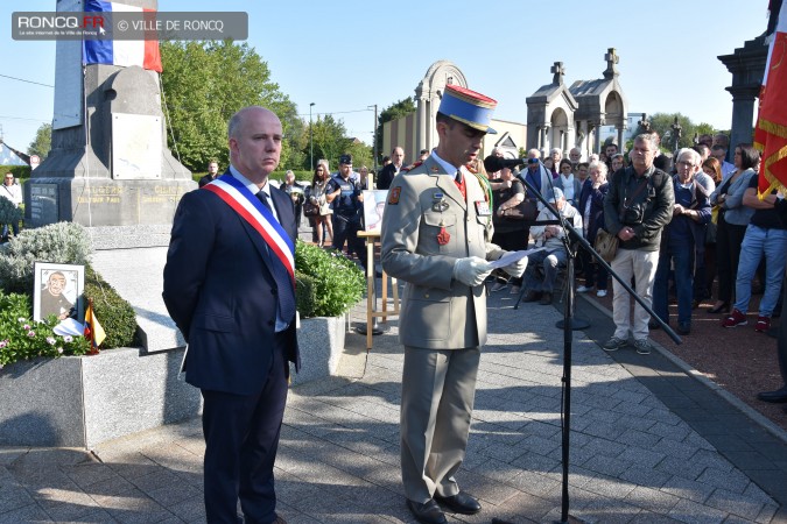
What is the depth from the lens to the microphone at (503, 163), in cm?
319.4
